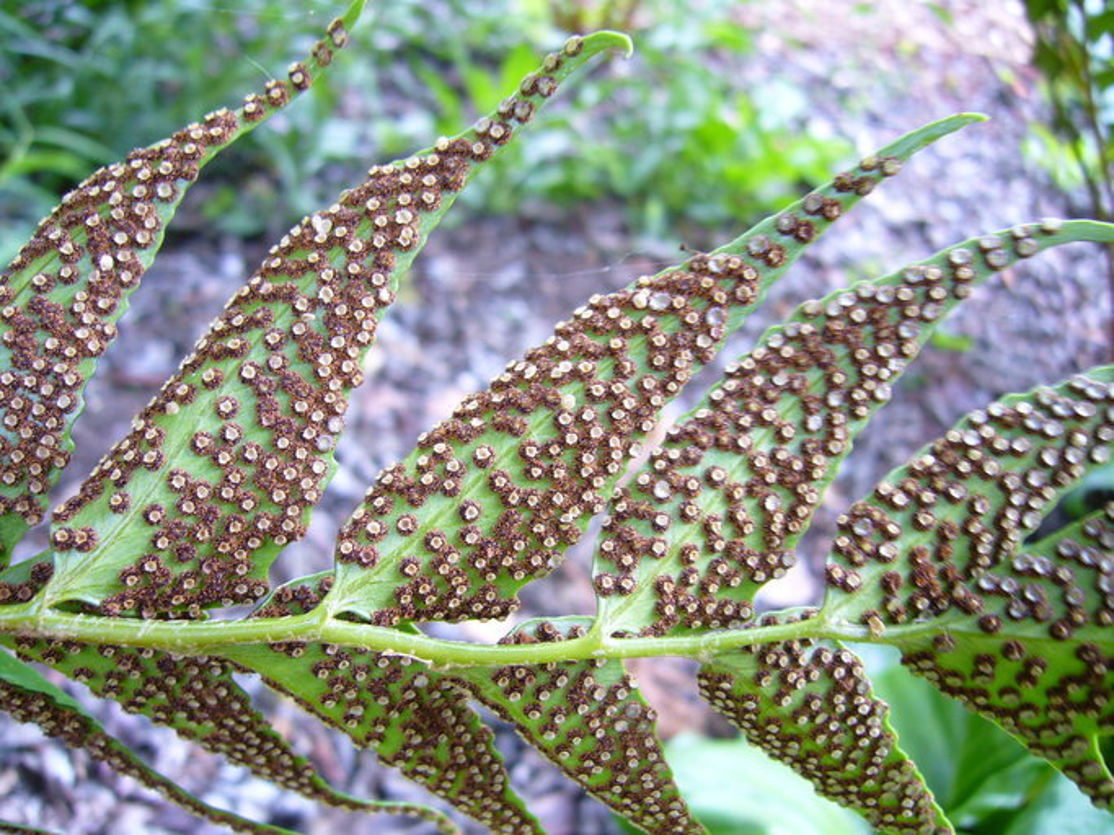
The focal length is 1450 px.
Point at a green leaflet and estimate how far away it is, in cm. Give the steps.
Location: (566, 423)
Endpoints: (331, 609), (968, 114)
Apparent size = sqrt((968 - 331)^2 + (609 - 114)^2) = 807 px
Physical size: about 8.0 cm
Depth = focal length * physical size / apparent size = 1450 * 8.0 / 807 = 14.4 cm
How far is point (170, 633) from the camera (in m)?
0.14
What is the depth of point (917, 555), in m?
0.14
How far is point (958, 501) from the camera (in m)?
0.14
